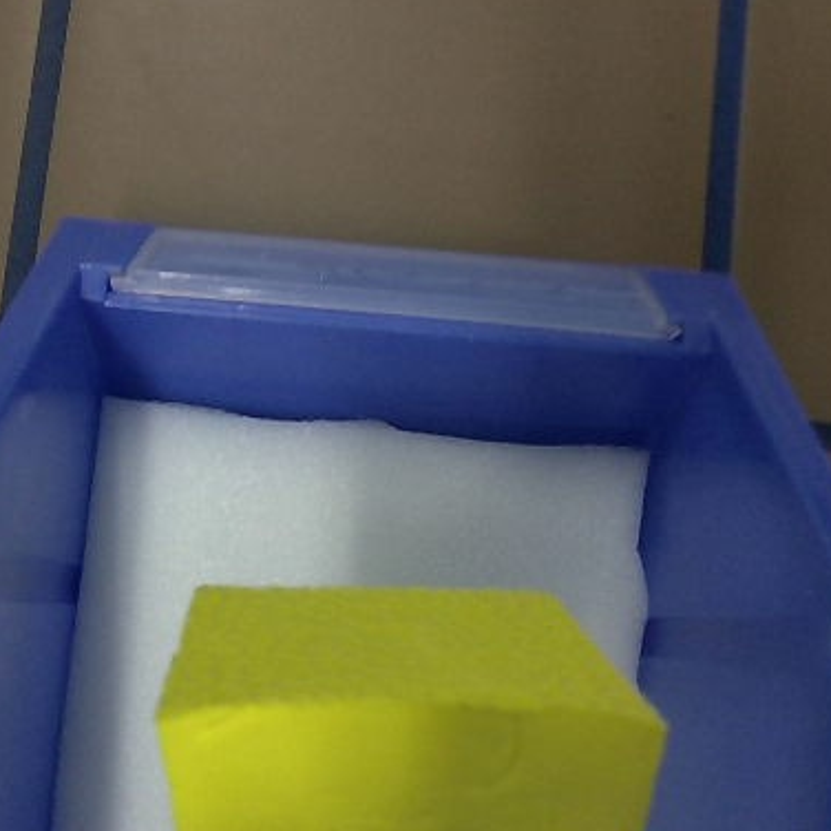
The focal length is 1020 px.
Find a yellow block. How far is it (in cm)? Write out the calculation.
Location: (412, 772)
Endpoints: (175, 810), (646, 810)
Apparent size = 646 - 175 = 471 px
Physical size: about 5.7 cm
Distance from the camera = focal length * physical size / apparent size = 1020 * 5.7 / 471 = 12.3 cm
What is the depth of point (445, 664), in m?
0.129
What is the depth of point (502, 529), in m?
0.314
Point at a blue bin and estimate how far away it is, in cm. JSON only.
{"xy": [765, 661], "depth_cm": 23.4}
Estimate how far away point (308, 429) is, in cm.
31.7
